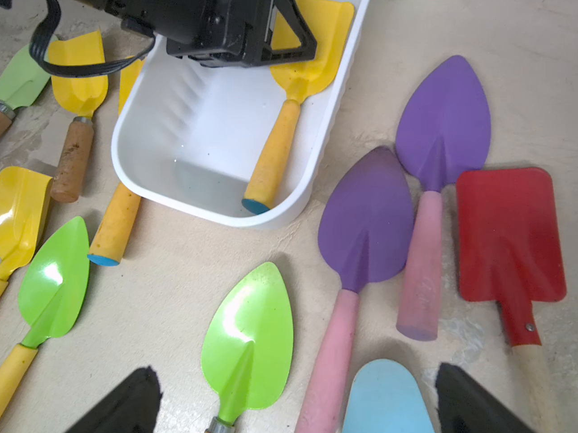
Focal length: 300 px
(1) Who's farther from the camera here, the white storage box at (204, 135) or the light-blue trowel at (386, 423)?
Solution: the white storage box
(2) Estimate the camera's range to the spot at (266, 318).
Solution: 24.2 centimeters
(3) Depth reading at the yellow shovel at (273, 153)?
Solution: 26.5 centimeters
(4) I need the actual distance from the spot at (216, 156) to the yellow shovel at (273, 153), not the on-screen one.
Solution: 6.5 centimeters
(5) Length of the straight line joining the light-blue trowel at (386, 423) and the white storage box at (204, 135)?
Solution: 27.7 centimeters
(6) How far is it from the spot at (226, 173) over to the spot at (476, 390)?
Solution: 25.2 centimeters
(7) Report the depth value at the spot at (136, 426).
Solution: 8.6 centimeters
